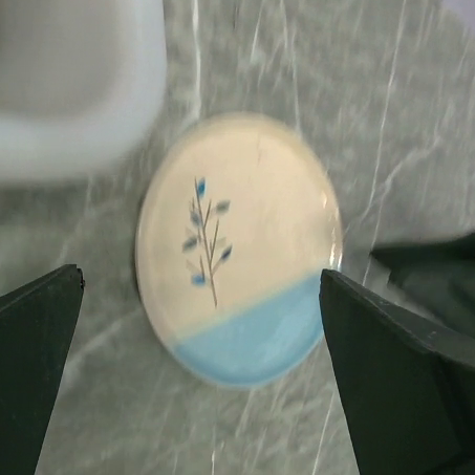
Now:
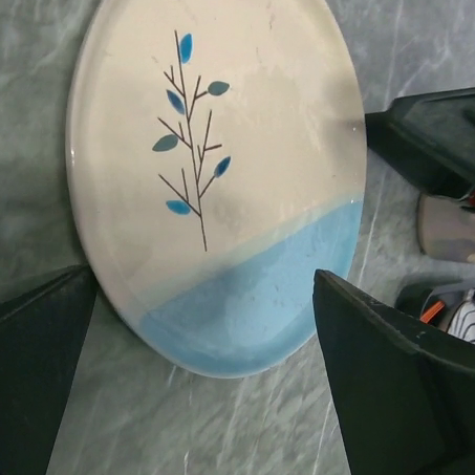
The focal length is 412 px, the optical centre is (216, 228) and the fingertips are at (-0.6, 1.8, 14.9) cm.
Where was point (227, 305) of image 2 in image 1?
[233, 339]
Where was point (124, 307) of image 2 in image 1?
[165, 340]
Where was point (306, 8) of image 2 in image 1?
[284, 145]
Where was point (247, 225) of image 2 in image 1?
[245, 289]
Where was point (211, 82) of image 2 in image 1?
[218, 202]
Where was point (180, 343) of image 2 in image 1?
[203, 363]
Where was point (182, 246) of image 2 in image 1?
[201, 303]
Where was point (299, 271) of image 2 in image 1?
[285, 318]
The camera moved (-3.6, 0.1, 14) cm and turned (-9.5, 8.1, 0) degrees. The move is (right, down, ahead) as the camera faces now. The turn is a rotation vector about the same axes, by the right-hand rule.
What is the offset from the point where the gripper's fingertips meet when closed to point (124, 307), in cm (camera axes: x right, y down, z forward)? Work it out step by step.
Same point in image 1: (165, 340)
Lens distortion: small
Corrected for the turn = (165, 340) rotated by (9.5, -8.1, 0) degrees = (107, 271)
Shift in y = 271 - 307 = -36 px
Pixels from centre = 271 - 228 = 43 px
Depth = (focal length × move down - pixels from centre × move ahead) / shift = (412 × 0.1 - 43 × 14) / (-36) = (41.2 - 602) / (-36) = -560.8 / (-36) = 15.6 cm
Right of the camera = (x - centre x) × depth / focal length = (124 - 216) × 15.6 / 412 = -3.5 cm
Down from the camera = (y - centre y) × depth / focal length = (307 - 228) × 15.6 / 412 = 3.0 cm
From the fingertips = (right, down, depth) - fingertips = (-3.5, 3.0, 15.6) - (-0.6, 1.8, 14.9) = (-2.9, 1.2, 0.7) cm
Would closing now pinch that exact spot? maybe
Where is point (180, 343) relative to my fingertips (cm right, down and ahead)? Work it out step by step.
Same point in image 1: (203, 363)
Lens distortion: small
Corrected for the turn = (203, 363) rotated by (9.5, -8.1, 0) degrees = (146, 292)
Shift in y = 292 - 343 = -51 px
Pixels from centre = 292 - 228 = 64 px
Depth = (focal length × move down - pixels from centre × move ahead) / shift = (412 × 0.1 - 64 × 14) / (-51) = (41.2 - 896) / (-51) = -854.8 / (-51) = 16.8 cm
Right of the camera = (x - centre x) × depth / focal length = (180 - 216) × 16.8 / 412 = -1.5 cm
Down from the camera = (y - centre y) × depth / focal length = (343 - 228) × 16.8 / 412 = 4.7 cm
From the fingertips = (right, down, depth) - fingertips = (-1.5, 4.7, 16.8) - (-0.6, 1.8, 14.9) = (-0.9, 2.9, 1.9) cm
Would closing now pinch that exact spot? no
